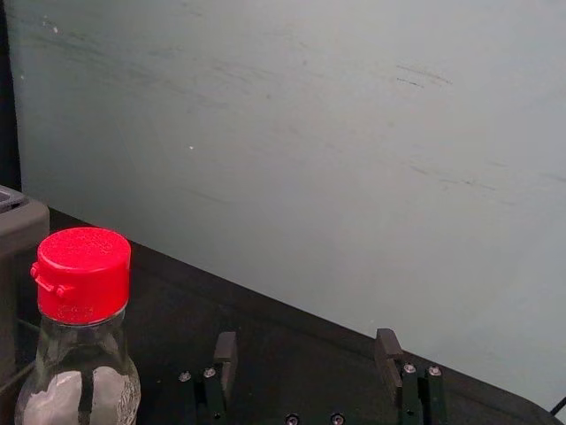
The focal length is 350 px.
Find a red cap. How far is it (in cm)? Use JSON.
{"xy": [81, 269], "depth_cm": 10.9}
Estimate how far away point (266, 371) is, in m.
0.307
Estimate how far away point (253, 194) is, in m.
0.678
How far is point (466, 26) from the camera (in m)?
0.497
